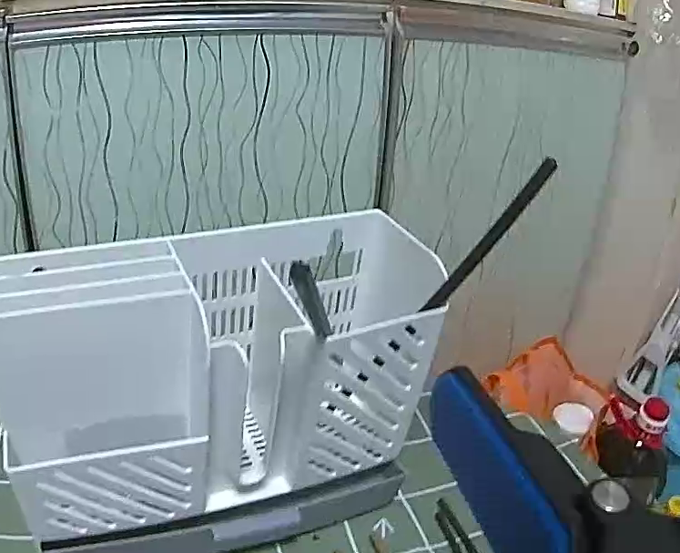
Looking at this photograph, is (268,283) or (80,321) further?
(268,283)

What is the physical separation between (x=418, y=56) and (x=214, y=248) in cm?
45.5

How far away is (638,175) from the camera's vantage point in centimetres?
81.4

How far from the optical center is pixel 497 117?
72.6 centimetres

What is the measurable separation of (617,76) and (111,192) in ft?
2.533

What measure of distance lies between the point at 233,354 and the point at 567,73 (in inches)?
27.53

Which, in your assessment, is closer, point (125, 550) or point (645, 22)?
point (125, 550)

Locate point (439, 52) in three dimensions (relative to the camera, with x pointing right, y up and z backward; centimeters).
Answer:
(13.4, 27.1, -65.4)

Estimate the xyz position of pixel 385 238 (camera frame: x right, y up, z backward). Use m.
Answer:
(0.029, 0.023, -0.351)

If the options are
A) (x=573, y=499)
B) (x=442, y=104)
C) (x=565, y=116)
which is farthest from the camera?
(x=565, y=116)

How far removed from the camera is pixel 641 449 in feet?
2.229

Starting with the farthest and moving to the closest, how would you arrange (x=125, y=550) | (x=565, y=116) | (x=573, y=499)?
(x=565, y=116), (x=125, y=550), (x=573, y=499)

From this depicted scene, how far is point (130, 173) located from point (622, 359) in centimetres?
83.2

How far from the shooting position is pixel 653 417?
0.674 meters

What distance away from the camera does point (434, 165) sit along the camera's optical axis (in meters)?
0.727

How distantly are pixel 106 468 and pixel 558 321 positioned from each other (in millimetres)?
892

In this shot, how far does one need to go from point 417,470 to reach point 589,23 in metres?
0.671

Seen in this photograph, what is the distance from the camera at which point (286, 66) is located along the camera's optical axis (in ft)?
2.016

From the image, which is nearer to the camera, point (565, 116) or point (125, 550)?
point (125, 550)

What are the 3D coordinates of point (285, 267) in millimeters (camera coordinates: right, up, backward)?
(-33, 6, -339)

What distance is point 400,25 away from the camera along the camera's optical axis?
62.2 centimetres

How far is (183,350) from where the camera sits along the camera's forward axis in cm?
25.5

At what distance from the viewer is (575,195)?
2.783 feet
